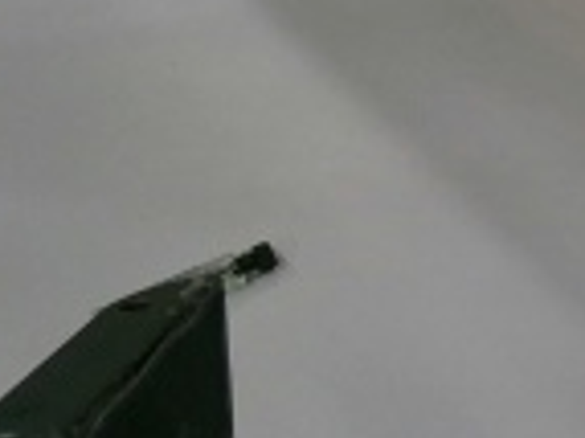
From where the camera is, is point [10, 137] the more distant one compared to the small dark screw seen at [247, 259]?
Yes
In three-dimensional space, how far apart are point [153, 317] and point [349, 194]? Give it in cm. Round it. Just the number.
20
What's the distance between point [513, 79] and the small dark screw seen at [247, 259]? Give it in cm. Round it. Just the number.
12
please estimate depth for point [513, 79]
Give it in cm. Round it. Just the number.
31
How far back from the lens is point [222, 63]? Give it in cm. Round it. Just the number.
34
Is point [153, 317] less than 4.9 cm from the camera?
No
Between point [349, 194] and point [120, 423], which is nearer the lens?
point [120, 423]
Does point [337, 317] fall at a range of less than 10 cm from the camera?
No
